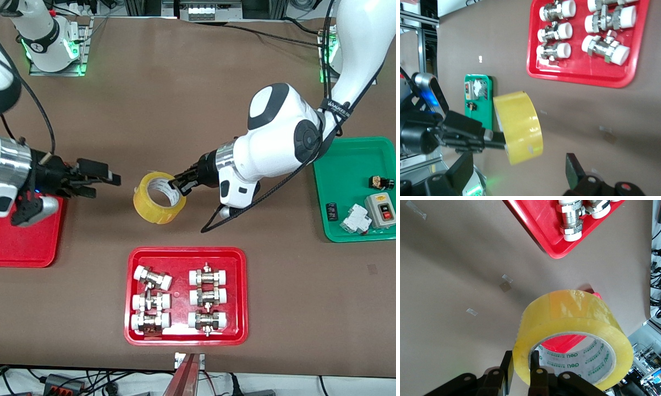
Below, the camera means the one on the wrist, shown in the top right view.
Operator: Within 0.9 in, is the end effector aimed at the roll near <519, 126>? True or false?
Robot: true
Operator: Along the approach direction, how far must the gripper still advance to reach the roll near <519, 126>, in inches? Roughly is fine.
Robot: Still 4 in.
